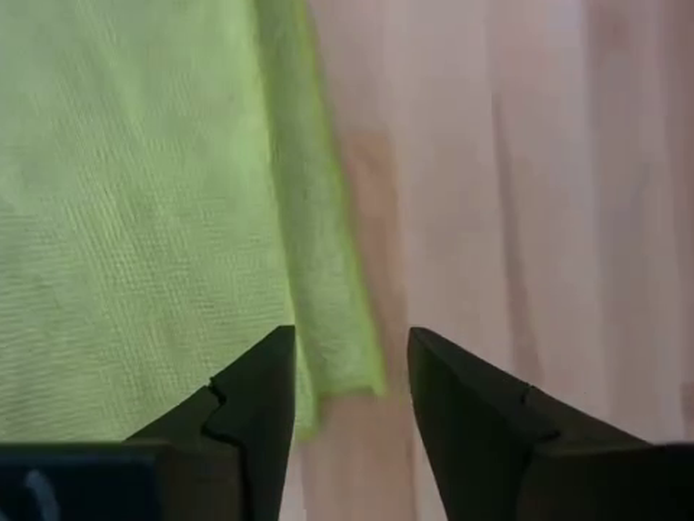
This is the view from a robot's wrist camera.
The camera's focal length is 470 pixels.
Input: Please compare the point at [642, 122] and the point at [551, 417] and say which is nearer to the camera.
Output: the point at [551, 417]
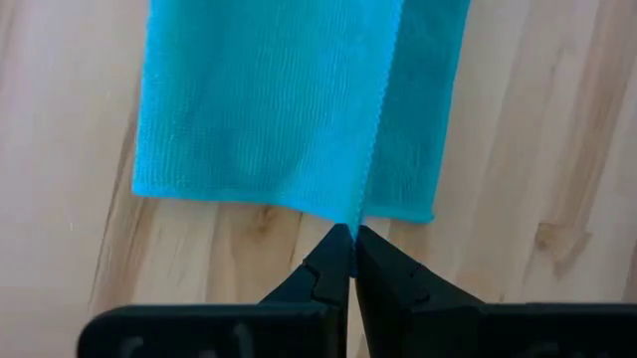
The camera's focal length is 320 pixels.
Input: Please compare the point at [80, 195] and the point at [438, 226] and say which is nearer to the camera.
Output: the point at [80, 195]
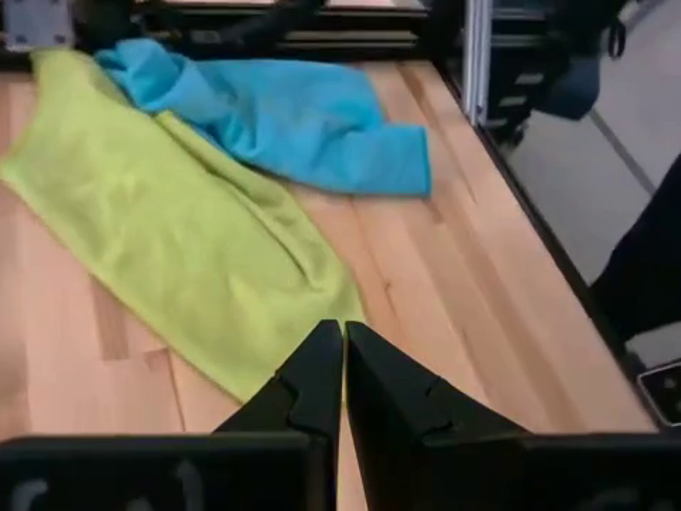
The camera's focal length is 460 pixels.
Input: Please compare the point at [258, 446] and the point at [592, 124] and say which is nearer to the camera.
Output: the point at [258, 446]
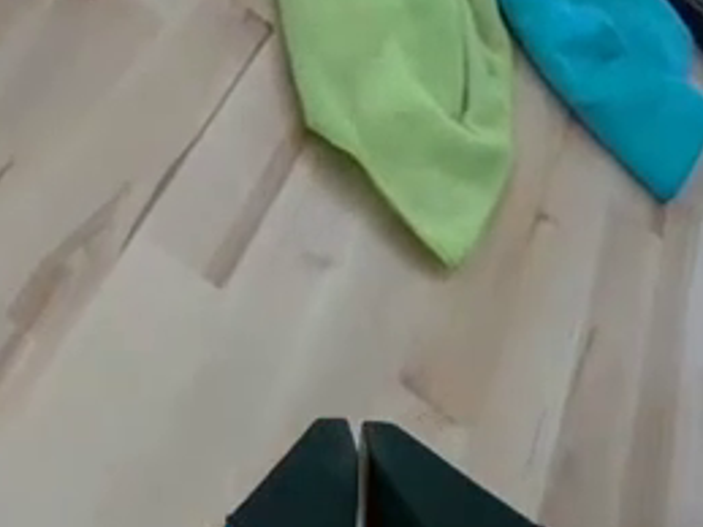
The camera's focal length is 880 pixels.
Input: Please compare the point at [294, 256] and the point at [522, 191] and say which is nearer to the camera.
Output: the point at [294, 256]
